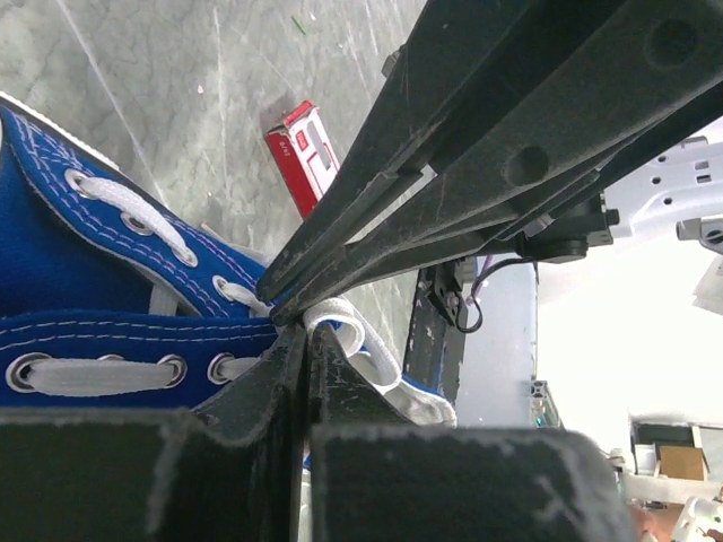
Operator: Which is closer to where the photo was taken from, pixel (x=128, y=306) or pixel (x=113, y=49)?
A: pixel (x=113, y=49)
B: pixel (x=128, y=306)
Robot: B
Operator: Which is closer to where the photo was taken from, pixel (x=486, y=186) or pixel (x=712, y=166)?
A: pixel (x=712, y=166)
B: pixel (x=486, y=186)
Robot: B
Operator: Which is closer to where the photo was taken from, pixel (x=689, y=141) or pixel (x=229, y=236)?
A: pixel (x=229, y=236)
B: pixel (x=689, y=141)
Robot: A
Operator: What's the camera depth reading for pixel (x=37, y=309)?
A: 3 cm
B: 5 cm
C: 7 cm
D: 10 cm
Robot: D
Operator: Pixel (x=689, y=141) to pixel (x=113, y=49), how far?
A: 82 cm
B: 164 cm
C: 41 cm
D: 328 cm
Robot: C
